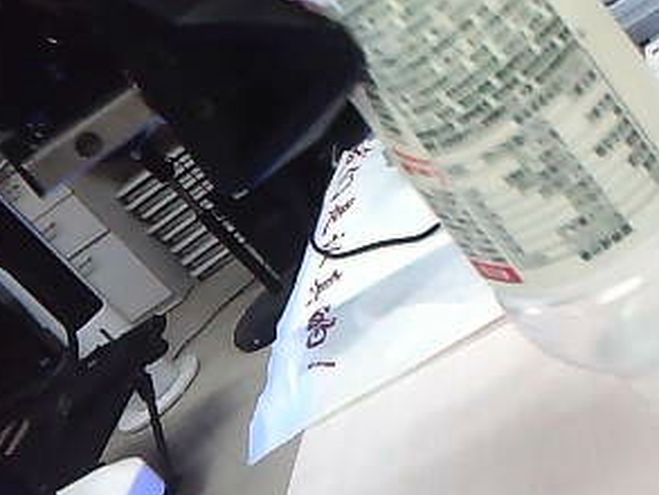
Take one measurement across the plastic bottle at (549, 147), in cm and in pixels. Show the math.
Physical size ≈ 5.3 cm
Edges: (452, 234), (644, 63)
Size in the image = √((644 - 452)² + (234 - 63)²) = 257 px
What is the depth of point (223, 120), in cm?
25.2
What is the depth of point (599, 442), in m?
0.330
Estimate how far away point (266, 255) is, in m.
2.938
